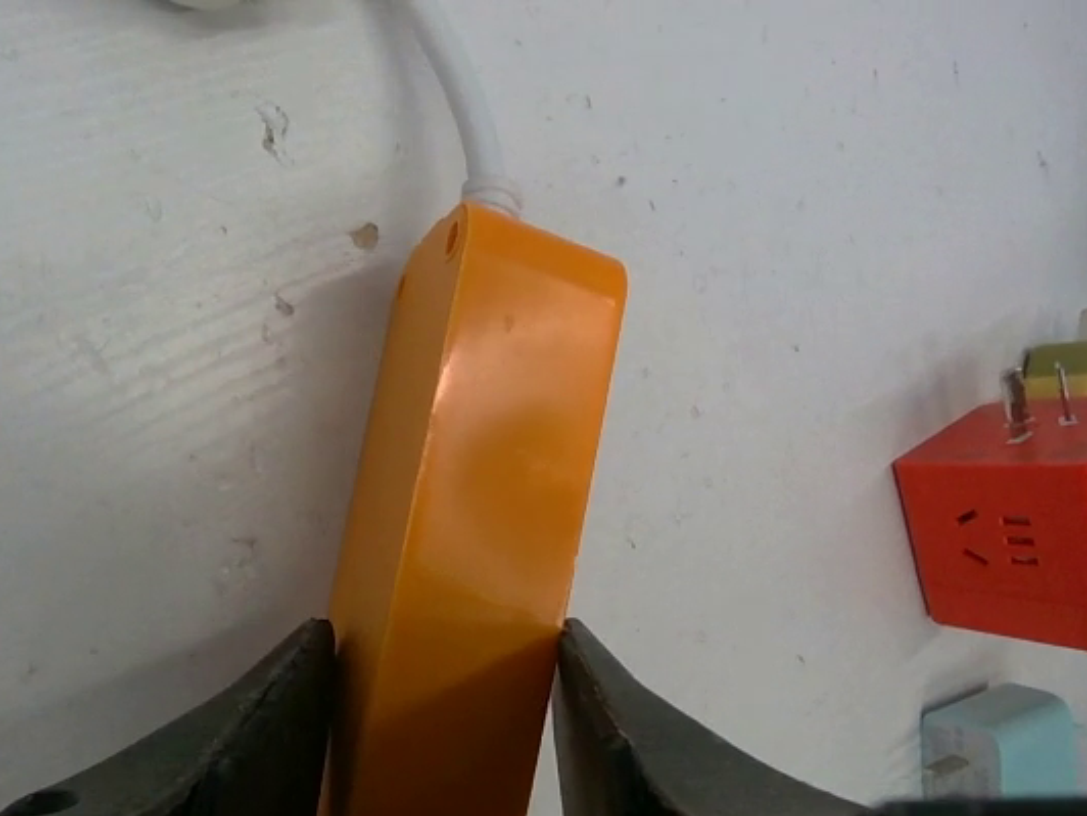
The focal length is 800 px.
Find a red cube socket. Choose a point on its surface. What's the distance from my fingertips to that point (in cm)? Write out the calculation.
Where the fingertips would meet: pixel (445, 629), depth ~ 14.8 cm
Red cube socket: pixel (1014, 506), depth ~ 22.7 cm
Forward = object depth - fingertip depth = 22.7 - 14.8 = 7.9 cm
Right of the fingertips ~ 15.9 cm
Down from the fingertips ~ -2.2 cm
Total distance = sqrt(forward**2 + right**2 + down**2) = sqrt(7.9**2 + 15.9**2 + (-2.2)**2) = 17.9 cm
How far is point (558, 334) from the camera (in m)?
0.13
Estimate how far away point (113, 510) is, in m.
0.15
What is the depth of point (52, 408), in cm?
14.2
